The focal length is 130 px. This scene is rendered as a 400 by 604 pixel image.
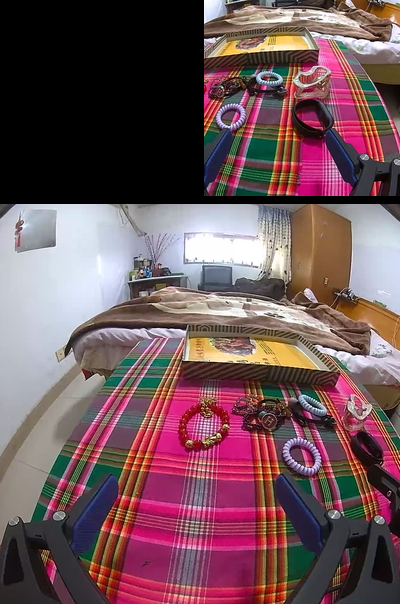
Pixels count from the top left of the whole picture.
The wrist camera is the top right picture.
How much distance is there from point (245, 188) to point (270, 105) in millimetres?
134

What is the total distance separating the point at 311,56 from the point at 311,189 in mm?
277

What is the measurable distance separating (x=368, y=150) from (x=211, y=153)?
187mm

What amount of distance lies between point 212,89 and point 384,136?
1.098 ft

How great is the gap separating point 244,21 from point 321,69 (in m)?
0.899

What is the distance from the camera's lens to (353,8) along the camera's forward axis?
1.450 metres

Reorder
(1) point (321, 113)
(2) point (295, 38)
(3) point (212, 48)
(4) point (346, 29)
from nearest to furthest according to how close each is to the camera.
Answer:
(1) point (321, 113)
(3) point (212, 48)
(2) point (295, 38)
(4) point (346, 29)

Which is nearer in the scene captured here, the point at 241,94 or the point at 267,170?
the point at 267,170

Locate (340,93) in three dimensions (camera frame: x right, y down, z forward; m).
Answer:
(0.075, -0.007, 0.245)

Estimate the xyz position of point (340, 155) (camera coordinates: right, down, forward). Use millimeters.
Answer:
(30, 42, 89)

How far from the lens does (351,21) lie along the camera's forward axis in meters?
1.198

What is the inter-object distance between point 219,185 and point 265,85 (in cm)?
18.0

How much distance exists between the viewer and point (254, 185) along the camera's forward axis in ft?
0.393

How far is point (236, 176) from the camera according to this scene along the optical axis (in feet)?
0.406

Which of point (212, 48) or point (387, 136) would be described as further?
point (212, 48)

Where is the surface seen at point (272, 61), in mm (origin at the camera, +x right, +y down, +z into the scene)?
(-71, -90, 306)

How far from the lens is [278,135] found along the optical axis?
0.570 feet

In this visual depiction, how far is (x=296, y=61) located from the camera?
0.315m

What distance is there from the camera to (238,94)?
0.227 m

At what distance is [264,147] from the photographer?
0.519 feet

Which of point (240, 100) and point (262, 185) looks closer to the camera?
point (262, 185)

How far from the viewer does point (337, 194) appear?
119mm

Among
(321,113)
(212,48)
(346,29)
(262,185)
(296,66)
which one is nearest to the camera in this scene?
(262,185)
